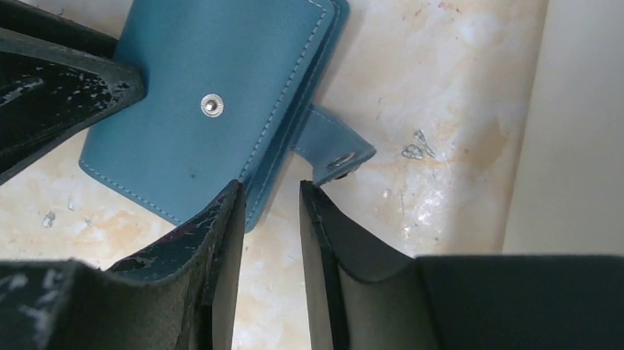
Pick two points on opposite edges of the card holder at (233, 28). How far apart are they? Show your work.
True span ≈ 10.5 cm
Edges: (114, 53), (366, 142)
Apparent span = √((366 - 114)² + (142 - 53)²) = 267 px
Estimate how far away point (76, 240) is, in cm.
19.0
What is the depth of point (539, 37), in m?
0.144
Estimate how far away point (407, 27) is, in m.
0.151
